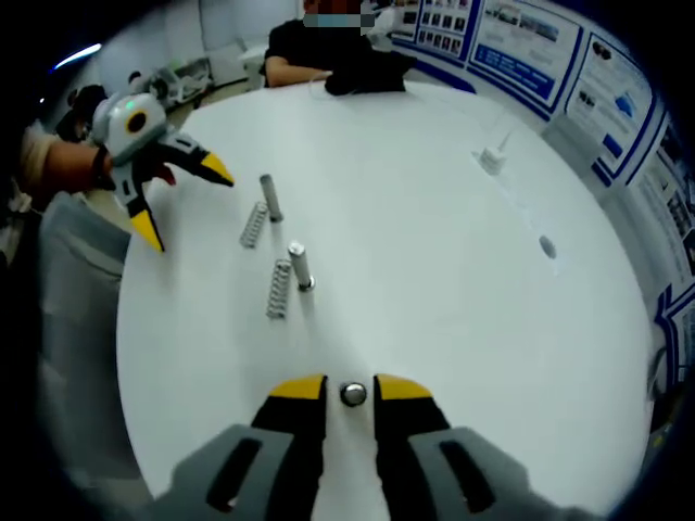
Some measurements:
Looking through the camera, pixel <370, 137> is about 13.1 in away.
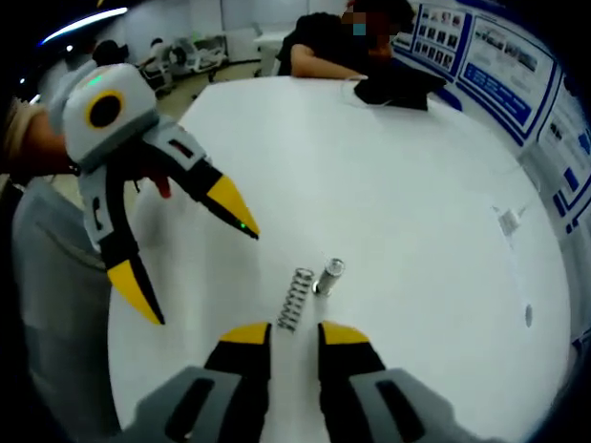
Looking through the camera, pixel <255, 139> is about 10.9 in away.
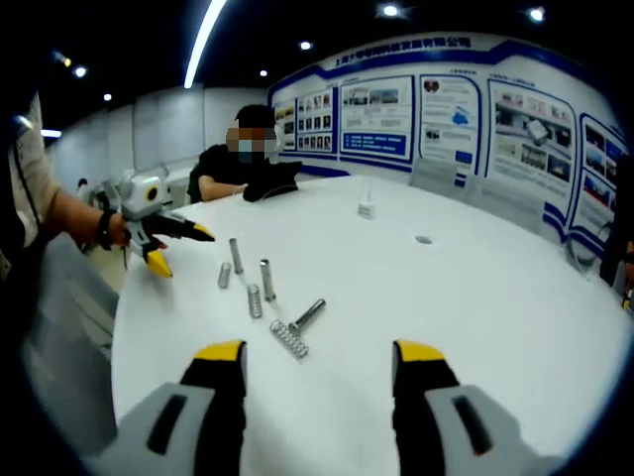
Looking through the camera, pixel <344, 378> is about 6.5 in away.
